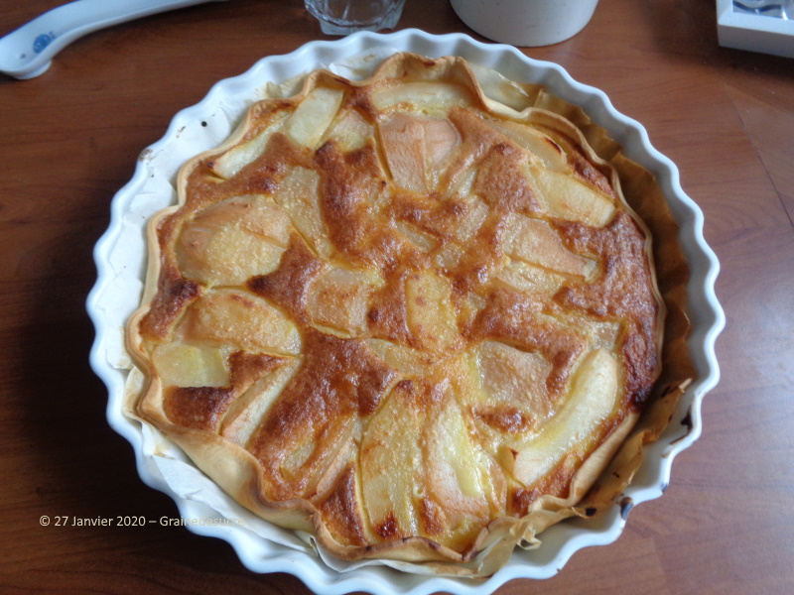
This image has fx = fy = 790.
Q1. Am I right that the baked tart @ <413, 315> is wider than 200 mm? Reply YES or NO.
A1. YES

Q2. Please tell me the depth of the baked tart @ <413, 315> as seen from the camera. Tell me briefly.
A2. It's 377 mm away.

